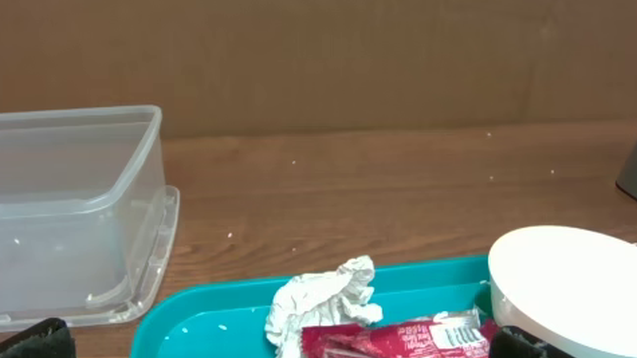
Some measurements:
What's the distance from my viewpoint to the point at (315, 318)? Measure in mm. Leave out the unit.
281

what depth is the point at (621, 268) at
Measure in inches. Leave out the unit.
11.9

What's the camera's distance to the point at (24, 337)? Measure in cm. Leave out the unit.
7.5

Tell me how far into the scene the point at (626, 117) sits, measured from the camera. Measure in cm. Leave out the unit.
65.8

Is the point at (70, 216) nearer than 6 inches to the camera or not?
no

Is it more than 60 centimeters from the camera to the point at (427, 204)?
no

